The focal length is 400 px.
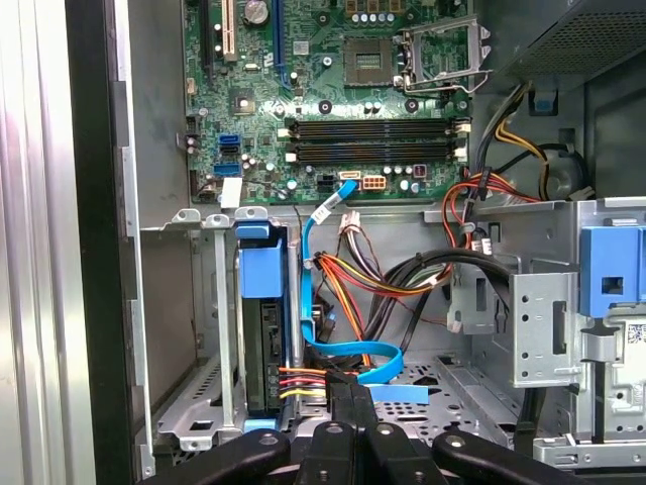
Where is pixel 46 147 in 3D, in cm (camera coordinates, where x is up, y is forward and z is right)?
(9.3, 36.6, -25.6)

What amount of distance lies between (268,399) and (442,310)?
0.707 feet

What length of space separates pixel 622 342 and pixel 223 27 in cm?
35.9

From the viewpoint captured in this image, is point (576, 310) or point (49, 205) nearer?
point (576, 310)

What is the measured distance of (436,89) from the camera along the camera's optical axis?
0.339m

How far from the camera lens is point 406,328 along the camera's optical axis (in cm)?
37.2

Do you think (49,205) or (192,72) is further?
(49,205)

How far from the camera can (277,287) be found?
0.215 meters

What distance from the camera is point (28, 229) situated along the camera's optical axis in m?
0.371

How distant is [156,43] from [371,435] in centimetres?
31.3

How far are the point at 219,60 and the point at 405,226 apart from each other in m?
0.221

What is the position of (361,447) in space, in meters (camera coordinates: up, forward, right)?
(-0.058, 0.116, 0.011)

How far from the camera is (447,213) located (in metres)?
0.350

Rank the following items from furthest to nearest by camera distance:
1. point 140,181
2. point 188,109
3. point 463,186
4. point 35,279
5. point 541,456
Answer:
point 35,279, point 188,109, point 463,186, point 140,181, point 541,456

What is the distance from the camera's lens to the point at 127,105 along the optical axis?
0.198 meters

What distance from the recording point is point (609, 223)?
20.6 centimetres

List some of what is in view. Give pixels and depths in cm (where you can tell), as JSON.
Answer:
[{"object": "motherboard", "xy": [333, 100], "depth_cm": 35.0}, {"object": "blue cable", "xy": [308, 293]}]

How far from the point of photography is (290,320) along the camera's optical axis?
22.7 centimetres
